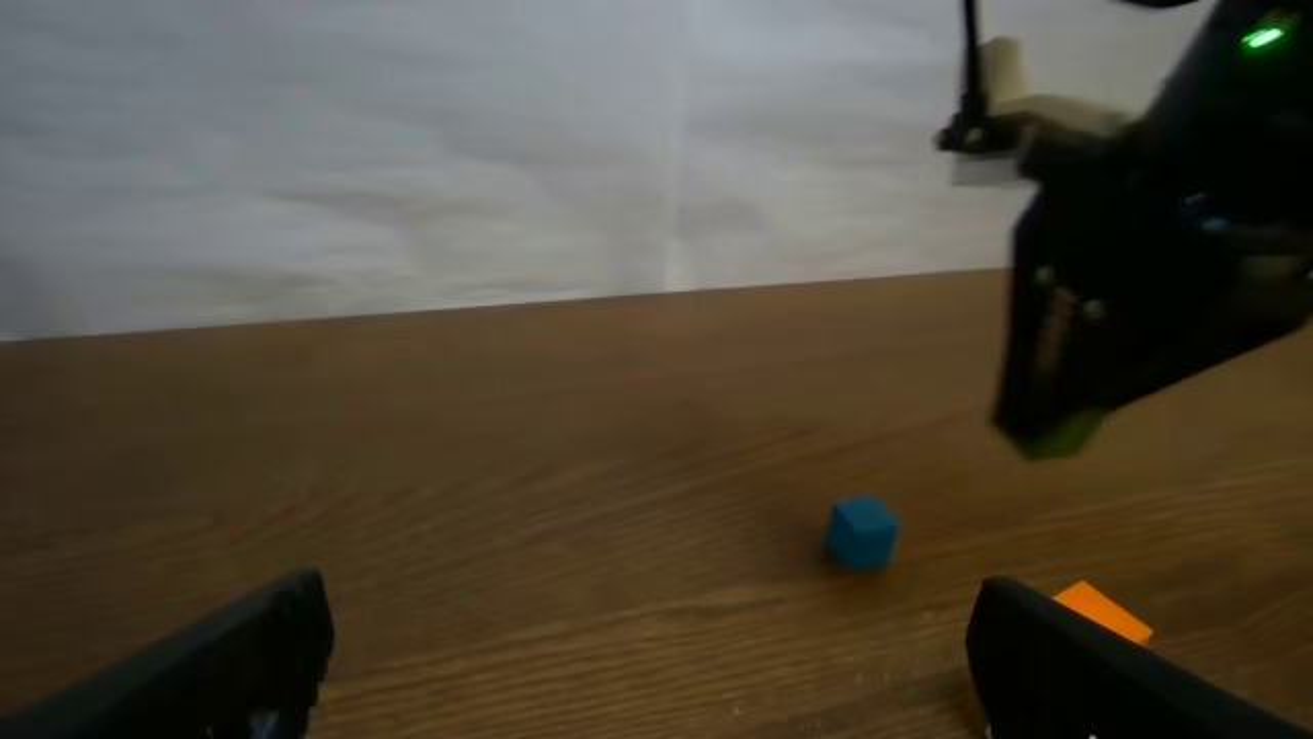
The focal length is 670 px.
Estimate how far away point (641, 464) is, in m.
0.432
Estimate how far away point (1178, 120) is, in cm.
19.3
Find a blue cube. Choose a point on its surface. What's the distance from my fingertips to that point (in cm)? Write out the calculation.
Where the fingertips would meet: at (643, 617), depth ~ 9.6 cm
Blue cube: at (862, 532), depth ~ 35.1 cm
Ahead = object depth - fingertip depth = 35.1 - 9.6 = 25.5 cm
Right of the fingertips ~ 11.7 cm
Down from the fingertips ~ 5.0 cm
Straight-line distance = sqrt(ahead**2 + right**2 + down**2) = sqrt(25.5**2 + 11.7**2 + 5.0**2) = 28.5 cm
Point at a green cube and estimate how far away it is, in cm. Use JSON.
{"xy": [1061, 434], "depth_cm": 25.9}
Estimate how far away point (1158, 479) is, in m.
0.446
